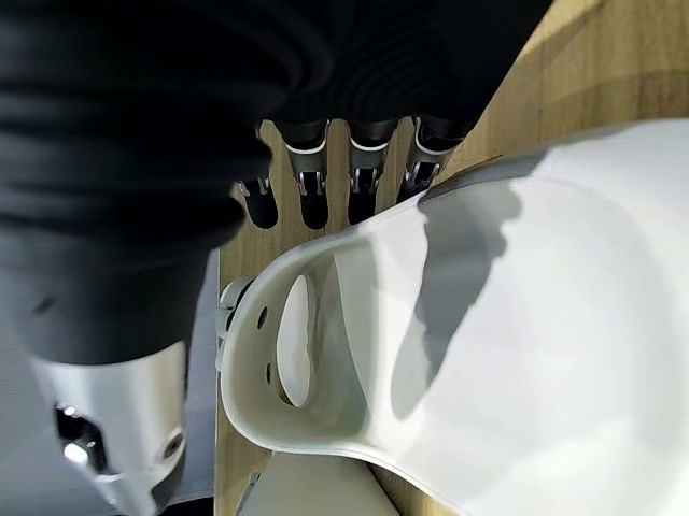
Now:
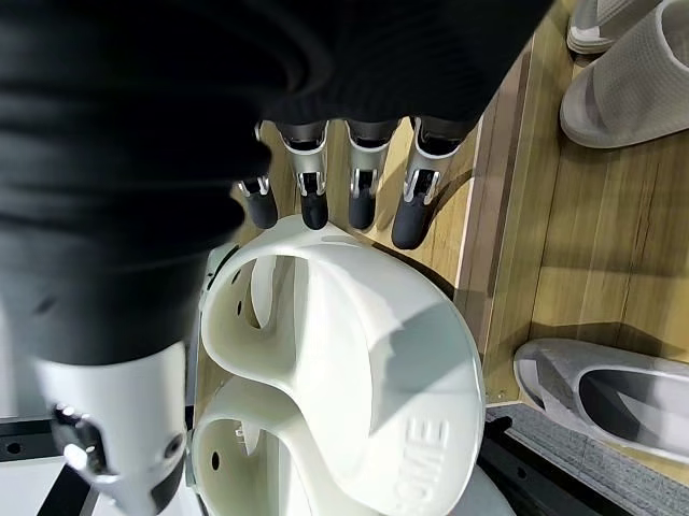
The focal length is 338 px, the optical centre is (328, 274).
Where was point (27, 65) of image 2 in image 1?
on the gripper
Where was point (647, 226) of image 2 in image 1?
out of view
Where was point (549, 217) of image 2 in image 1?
hidden
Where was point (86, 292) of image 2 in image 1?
on the gripper
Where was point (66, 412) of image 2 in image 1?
on the gripper
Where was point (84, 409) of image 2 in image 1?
on the gripper
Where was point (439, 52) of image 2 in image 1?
on the gripper
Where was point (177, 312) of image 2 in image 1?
on the gripper
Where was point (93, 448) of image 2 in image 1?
on the gripper
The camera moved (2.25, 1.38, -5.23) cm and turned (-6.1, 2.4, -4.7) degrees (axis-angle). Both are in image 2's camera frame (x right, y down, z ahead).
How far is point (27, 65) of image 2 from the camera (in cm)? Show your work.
In image 1: it moves with the camera, so can't triangulate
Depth by eye ~ 4.1 cm
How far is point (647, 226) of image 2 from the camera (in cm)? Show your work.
In image 1: out of view, so can't triangulate
Depth by eye ~ 36.1 cm
